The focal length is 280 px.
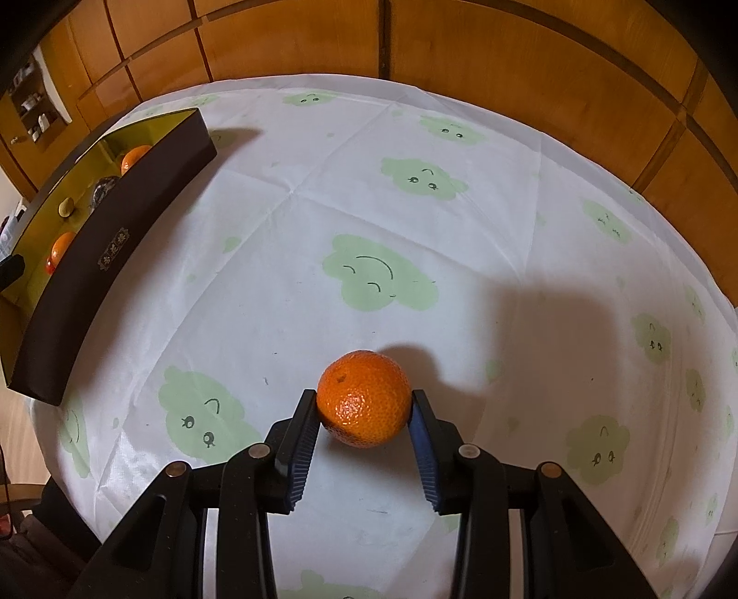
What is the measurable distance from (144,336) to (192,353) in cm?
4.4

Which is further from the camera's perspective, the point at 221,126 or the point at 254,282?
the point at 221,126

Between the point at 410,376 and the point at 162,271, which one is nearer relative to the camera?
the point at 410,376

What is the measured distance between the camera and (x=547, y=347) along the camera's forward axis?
0.14 m

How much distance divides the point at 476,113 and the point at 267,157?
23.9 centimetres

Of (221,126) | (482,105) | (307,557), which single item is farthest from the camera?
(482,105)

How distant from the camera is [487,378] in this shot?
0.14 meters

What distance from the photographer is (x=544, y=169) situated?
0.21m

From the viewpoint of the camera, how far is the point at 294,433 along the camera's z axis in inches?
3.36

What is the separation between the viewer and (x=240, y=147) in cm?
21.2

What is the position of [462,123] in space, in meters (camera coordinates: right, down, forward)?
(0.104, -0.208, 0.231)

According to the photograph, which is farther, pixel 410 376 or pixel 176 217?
pixel 176 217

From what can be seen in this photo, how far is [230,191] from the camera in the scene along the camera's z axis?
18.7cm

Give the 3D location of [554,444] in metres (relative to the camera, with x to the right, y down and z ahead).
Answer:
(0.106, 0.068, 0.120)

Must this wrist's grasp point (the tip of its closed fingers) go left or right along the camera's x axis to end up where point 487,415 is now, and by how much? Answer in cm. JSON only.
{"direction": "right", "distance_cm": 6.2}

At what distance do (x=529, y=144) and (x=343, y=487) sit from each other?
34.7 centimetres

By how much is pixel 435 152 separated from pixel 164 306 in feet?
0.79

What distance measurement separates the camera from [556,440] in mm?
121

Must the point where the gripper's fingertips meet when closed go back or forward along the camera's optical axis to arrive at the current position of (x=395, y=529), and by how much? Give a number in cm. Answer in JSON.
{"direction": "back", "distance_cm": 2.3}

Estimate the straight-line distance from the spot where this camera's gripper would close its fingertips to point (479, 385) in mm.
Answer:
59

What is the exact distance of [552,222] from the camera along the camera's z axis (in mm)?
181

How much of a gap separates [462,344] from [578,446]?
0.321 feet

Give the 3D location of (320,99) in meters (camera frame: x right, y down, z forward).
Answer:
(-0.049, -0.255, 0.249)

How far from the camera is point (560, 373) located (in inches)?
5.35

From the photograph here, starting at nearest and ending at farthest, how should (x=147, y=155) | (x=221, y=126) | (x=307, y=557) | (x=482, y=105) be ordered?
(x=307, y=557) < (x=147, y=155) < (x=221, y=126) < (x=482, y=105)

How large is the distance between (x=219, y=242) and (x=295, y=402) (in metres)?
0.12

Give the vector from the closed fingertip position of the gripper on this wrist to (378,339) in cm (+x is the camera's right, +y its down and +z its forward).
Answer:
(0.7, -2.8, 1.5)
